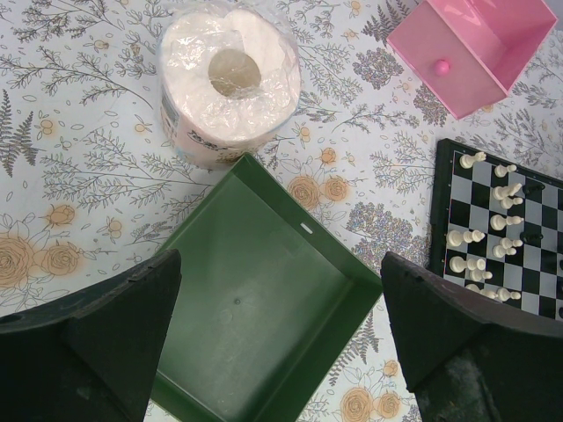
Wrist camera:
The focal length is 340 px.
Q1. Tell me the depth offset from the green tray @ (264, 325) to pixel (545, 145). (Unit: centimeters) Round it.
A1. 18 cm

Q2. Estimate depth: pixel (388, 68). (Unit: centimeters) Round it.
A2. 44 cm

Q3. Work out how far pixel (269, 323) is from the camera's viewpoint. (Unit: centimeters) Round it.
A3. 35 cm

